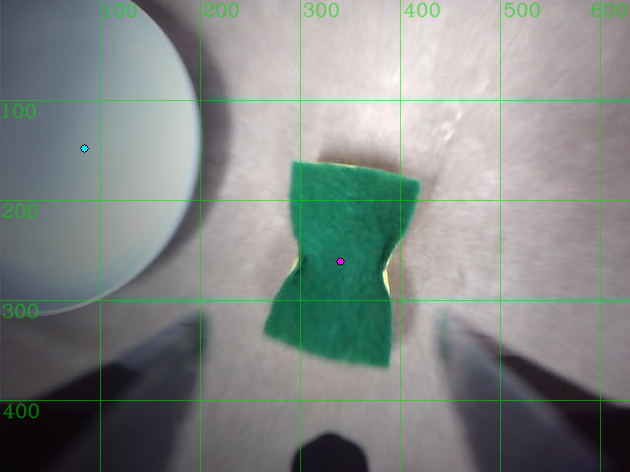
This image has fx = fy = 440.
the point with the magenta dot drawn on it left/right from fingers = 0.4 inches to the right.
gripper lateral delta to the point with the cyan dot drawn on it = 5.9 inches to the left.
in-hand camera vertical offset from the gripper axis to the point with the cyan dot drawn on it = 0.8 inches up.
